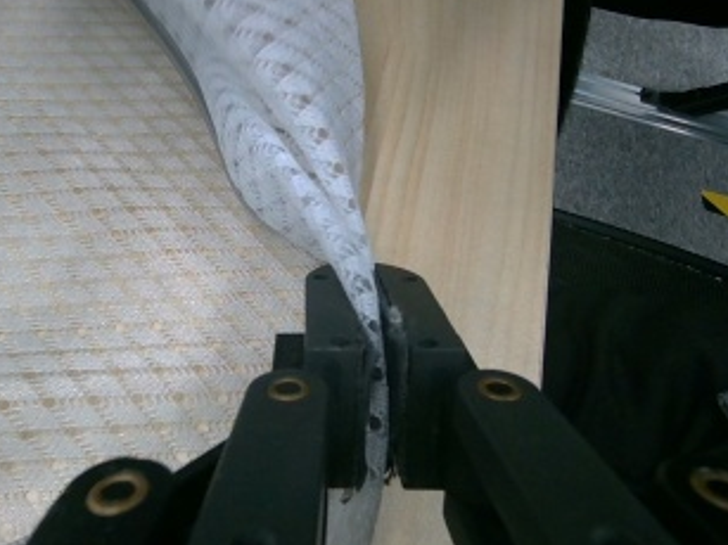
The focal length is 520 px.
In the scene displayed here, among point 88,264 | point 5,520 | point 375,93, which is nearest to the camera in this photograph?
point 5,520

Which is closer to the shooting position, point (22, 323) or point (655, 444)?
point (22, 323)

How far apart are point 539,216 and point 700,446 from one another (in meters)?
0.098

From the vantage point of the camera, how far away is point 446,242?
130 mm

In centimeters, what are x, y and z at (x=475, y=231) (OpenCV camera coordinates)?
(2.8, -1.1, 13.4)

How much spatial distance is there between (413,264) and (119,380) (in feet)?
0.231

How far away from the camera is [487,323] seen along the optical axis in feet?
0.406

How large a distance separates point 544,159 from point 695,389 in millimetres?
99

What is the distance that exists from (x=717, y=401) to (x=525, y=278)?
96mm

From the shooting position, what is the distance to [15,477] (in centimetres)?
8.7

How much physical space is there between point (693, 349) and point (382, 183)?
135mm

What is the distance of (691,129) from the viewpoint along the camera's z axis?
1.133 m

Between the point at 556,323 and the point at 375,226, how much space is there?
0.340ft

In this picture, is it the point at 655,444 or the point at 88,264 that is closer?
the point at 88,264

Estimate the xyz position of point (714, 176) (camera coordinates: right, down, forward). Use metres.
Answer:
(0.718, -0.199, 1.119)

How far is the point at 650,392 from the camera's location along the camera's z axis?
0.185m

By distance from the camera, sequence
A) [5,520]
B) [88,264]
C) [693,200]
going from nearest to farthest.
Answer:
[5,520], [88,264], [693,200]

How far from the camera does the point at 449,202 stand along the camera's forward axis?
136 mm

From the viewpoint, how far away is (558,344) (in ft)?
0.636

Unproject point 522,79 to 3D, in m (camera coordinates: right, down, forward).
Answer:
(0.048, -0.059, 0.161)

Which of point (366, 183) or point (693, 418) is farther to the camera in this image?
point (693, 418)

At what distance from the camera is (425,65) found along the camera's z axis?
0.155 meters

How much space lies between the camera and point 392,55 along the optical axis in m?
0.153
